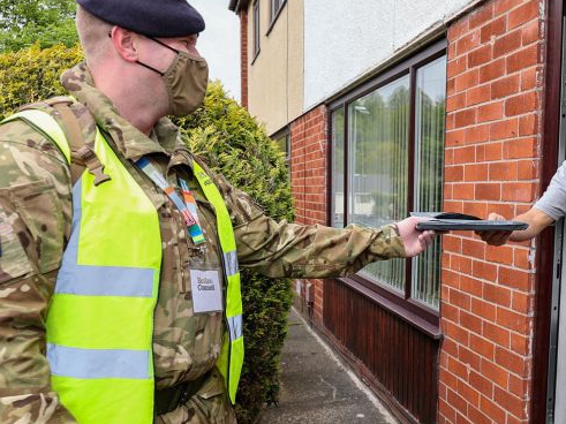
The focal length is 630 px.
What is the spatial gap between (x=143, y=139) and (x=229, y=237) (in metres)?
0.38

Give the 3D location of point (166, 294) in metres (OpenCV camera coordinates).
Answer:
(-0.27, 0.20, 1.51)

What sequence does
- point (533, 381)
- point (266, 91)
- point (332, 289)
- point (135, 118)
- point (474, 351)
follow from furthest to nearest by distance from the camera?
point (266, 91) > point (332, 289) > point (474, 351) > point (533, 381) > point (135, 118)

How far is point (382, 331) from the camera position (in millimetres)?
4989

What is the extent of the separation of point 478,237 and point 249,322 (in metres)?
1.28

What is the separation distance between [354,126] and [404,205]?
1462 millimetres

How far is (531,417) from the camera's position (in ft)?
9.04

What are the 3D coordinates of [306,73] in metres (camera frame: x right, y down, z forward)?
(0.31, -1.67, 7.94)

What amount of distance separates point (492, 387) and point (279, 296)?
1236mm

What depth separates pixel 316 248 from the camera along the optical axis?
2.16 meters

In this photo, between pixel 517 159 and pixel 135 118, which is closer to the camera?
pixel 135 118

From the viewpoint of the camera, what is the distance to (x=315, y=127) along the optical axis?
7.40m

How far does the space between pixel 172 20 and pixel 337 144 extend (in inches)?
203

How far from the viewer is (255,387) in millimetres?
3417

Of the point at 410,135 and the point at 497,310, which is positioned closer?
the point at 497,310

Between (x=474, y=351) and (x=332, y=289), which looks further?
(x=332, y=289)

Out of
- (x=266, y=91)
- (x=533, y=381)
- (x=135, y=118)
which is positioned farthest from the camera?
(x=266, y=91)

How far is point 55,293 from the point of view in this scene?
139 centimetres

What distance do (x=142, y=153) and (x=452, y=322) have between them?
2.56 metres

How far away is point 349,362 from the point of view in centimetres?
595

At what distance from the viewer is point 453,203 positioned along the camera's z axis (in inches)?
142

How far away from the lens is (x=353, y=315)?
5861 mm

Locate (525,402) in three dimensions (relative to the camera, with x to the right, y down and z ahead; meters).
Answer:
(1.13, 0.89, 2.77)
